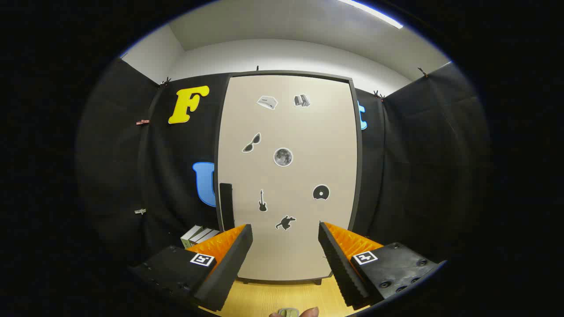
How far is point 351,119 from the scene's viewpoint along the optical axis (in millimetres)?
329

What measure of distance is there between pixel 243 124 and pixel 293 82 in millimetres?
190

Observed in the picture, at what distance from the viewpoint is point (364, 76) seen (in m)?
1.205

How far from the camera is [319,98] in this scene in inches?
13.09

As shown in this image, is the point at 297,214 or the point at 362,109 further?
the point at 362,109

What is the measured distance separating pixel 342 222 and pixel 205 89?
112.5 cm

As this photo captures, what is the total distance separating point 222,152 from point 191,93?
84.4cm

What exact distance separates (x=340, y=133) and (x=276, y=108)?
6.90 inches

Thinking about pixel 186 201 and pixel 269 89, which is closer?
pixel 269 89

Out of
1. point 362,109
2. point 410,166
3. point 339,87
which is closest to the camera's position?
point 339,87

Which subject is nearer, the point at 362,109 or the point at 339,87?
the point at 339,87

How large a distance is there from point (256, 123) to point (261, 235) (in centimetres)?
33.2

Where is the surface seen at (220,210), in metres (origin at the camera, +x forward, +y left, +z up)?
(0.324, 0.164, -0.135)

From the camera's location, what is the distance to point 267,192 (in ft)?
1.108

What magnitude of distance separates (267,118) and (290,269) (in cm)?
52.1

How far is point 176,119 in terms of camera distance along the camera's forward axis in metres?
0.734

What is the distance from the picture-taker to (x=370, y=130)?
3.134 ft

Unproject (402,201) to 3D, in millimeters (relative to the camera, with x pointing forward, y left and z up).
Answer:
(690, -775, -282)

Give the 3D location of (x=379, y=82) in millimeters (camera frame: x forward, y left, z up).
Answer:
(1214, -1156, 1148)

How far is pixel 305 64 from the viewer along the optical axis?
1.114 metres

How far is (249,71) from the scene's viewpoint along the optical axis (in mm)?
336

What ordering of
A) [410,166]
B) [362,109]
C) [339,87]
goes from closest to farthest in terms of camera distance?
[339,87]
[410,166]
[362,109]

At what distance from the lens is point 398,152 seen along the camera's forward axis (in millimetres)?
788
